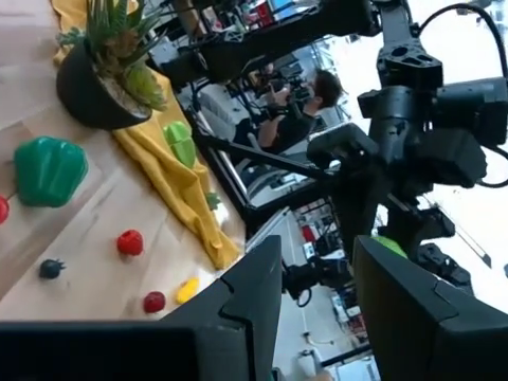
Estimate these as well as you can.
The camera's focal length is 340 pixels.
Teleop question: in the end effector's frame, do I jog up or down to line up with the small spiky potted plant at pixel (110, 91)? up
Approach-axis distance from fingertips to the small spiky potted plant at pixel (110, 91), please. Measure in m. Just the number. 0.266
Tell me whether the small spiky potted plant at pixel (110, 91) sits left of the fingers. yep
